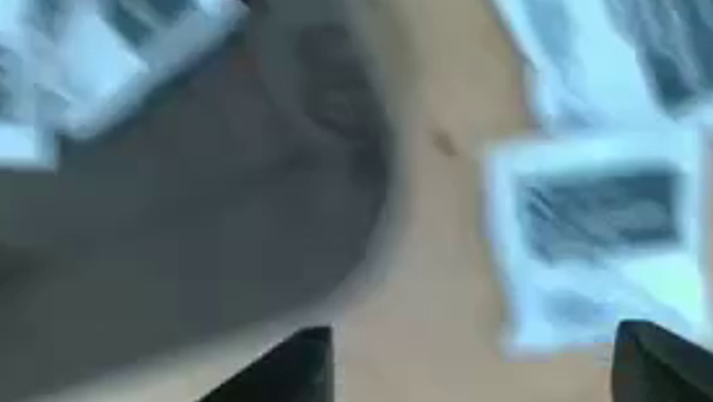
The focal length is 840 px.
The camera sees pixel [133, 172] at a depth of 21.8 cm.
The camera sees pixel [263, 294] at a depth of 22.1 cm.
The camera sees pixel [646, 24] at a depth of 18.0 cm.
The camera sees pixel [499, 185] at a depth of 19.7 cm.
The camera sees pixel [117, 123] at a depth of 21.5 cm.
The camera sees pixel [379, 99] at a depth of 20.0 cm.
